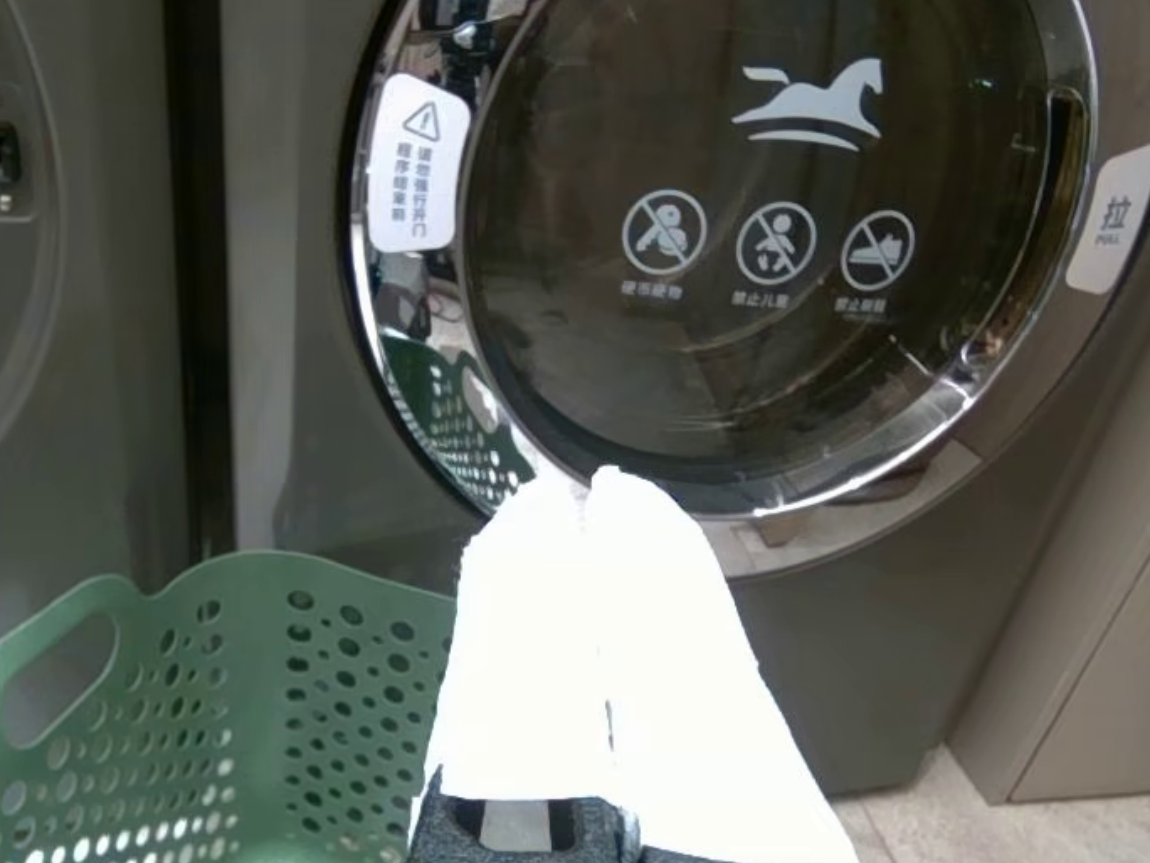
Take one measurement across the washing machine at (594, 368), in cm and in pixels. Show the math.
Physical span ≈ 67.4 cm
Edges: (195, 368), (1125, 368)
Apparent span = 1125 − 195 = 930 px
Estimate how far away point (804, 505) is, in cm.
80.0
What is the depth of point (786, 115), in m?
0.650
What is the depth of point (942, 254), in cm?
72.7
